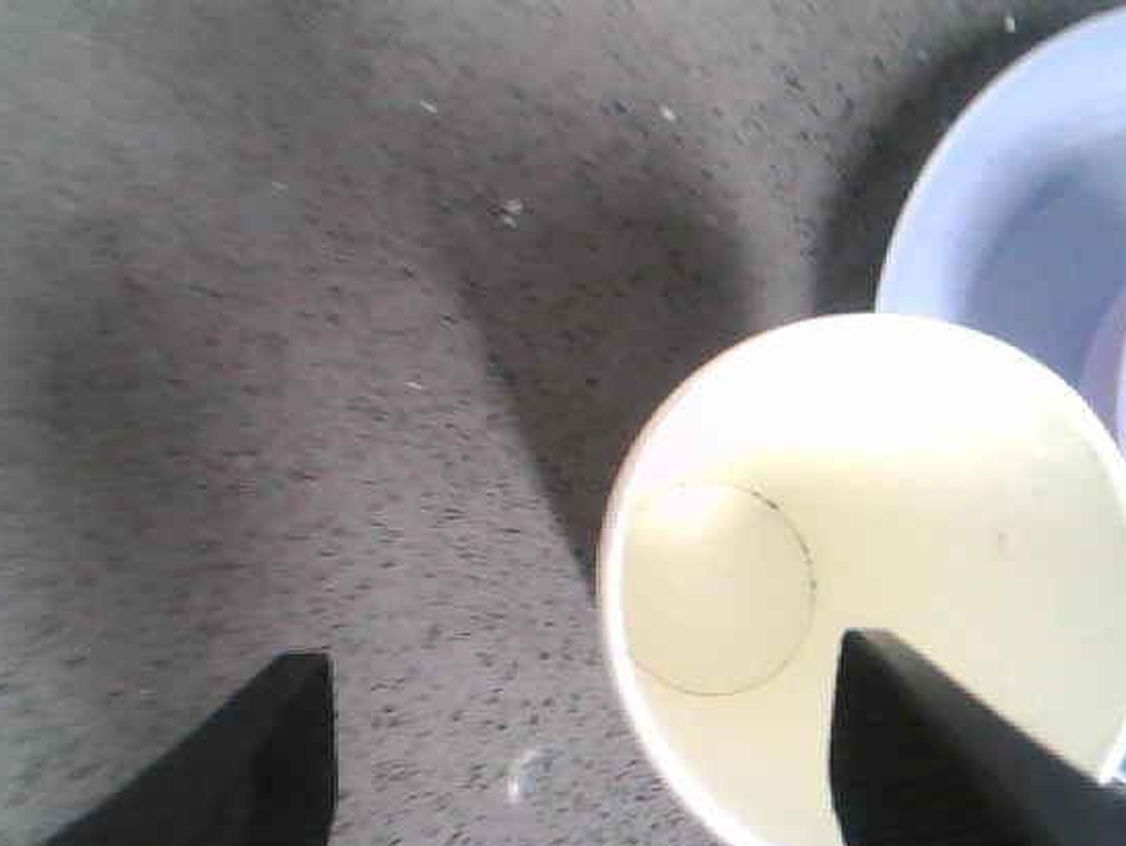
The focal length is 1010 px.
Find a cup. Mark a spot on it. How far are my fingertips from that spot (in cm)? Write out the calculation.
Where the fingertips would meet: pixel (583, 703), depth ≈ 12.0 cm
Cup: pixel (865, 469), depth ≈ 21.4 cm
Forward = object depth - fingertip depth = 21.4 - 12.0 = 9.4 cm
Right of the fingertips ≈ 5.9 cm
Down from the fingertips ≈ -2.6 cm
Total distance = √(forward² + right² + down²) = √(9.4² + 5.9² + (-2.6)²) = 11.4 cm
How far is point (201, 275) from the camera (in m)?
0.284
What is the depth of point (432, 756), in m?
0.273
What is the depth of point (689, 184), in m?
0.298
